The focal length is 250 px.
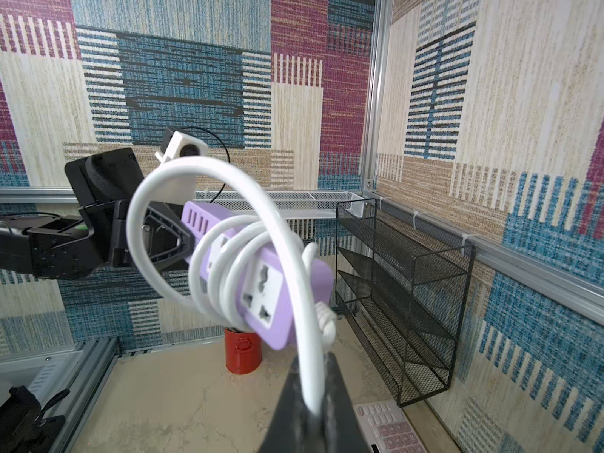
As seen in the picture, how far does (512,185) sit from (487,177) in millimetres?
45

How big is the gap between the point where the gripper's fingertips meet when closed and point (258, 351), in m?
0.623

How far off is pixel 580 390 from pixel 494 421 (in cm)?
17.0

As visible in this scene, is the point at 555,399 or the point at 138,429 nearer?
the point at 555,399

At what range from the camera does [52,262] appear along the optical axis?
32.1 centimetres

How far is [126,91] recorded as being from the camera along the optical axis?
0.584 m

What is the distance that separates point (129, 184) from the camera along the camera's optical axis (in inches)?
12.73

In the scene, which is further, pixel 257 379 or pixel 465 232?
pixel 257 379

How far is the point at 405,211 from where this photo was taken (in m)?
0.585

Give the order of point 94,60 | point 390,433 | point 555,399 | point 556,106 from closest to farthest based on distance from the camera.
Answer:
point 556,106 < point 555,399 < point 390,433 < point 94,60

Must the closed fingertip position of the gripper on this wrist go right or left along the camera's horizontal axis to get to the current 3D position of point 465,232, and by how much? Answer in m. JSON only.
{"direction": "right", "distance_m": 0.285}

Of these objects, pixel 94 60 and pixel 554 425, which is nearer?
pixel 554 425

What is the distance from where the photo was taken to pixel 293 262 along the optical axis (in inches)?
3.04

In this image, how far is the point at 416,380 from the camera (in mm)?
550

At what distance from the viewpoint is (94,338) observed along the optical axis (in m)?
0.740

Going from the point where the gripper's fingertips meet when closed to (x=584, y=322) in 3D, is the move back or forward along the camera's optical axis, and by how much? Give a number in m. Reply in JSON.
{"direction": "forward", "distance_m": 0.218}

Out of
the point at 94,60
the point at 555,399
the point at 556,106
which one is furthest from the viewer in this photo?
the point at 94,60

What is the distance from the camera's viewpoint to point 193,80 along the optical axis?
0.609 meters

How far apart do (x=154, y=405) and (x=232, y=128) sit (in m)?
0.621

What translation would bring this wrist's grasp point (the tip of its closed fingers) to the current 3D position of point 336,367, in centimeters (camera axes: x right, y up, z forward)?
(0.7, 0.6, -1.0)

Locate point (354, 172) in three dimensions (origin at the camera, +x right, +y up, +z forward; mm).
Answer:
(165, 157, 785)

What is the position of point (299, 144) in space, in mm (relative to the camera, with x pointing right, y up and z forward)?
(-4, 217, 717)

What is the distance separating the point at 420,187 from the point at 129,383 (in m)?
0.805

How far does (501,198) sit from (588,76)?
17.0 cm

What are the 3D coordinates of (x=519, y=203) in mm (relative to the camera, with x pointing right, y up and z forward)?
(333, 33, 373)

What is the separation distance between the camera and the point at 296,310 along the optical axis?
7.4cm

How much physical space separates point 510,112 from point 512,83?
0.126 feet
